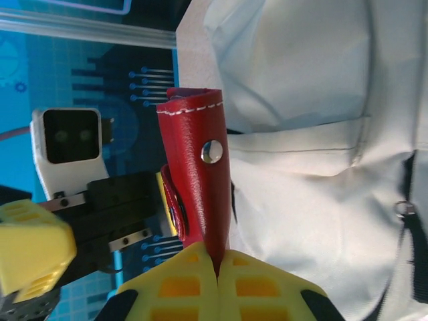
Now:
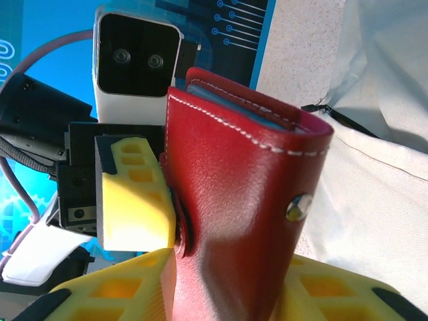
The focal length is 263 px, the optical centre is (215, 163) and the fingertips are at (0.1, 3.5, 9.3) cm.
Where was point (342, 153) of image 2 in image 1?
[241, 160]
